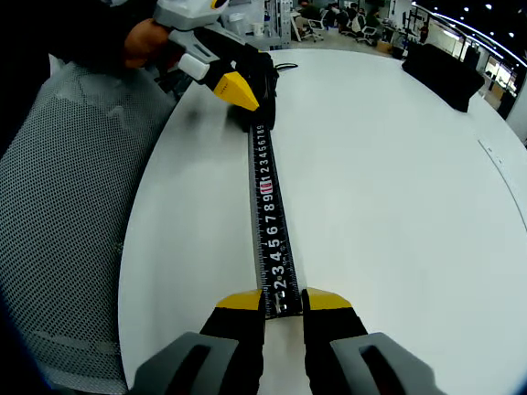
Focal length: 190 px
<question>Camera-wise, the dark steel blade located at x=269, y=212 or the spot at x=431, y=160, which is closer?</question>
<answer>the dark steel blade located at x=269, y=212</answer>
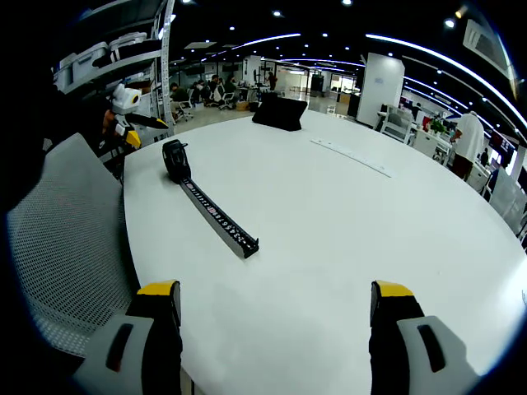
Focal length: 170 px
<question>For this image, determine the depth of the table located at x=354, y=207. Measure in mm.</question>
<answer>307 mm</answer>
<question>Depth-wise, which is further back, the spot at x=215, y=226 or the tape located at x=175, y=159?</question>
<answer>the tape located at x=175, y=159</answer>
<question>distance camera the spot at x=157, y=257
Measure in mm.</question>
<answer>202 mm</answer>
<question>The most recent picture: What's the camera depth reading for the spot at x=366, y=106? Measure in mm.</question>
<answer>3943 mm</answer>
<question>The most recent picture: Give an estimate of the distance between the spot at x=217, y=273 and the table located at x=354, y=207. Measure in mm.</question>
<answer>265 mm</answer>
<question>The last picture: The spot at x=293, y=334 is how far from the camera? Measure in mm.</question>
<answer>144 mm</answer>
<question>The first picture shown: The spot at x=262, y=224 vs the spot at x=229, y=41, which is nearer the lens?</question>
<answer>the spot at x=262, y=224</answer>
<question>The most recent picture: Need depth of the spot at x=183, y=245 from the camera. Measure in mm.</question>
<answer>226 mm</answer>
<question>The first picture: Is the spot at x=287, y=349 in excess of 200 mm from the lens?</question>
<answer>no</answer>
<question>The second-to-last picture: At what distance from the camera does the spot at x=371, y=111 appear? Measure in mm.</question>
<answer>235 mm</answer>
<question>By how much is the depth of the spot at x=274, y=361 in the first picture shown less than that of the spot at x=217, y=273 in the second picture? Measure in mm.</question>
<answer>99 mm</answer>
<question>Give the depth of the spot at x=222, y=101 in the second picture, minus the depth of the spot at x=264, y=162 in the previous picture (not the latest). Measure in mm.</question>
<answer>4023 mm</answer>
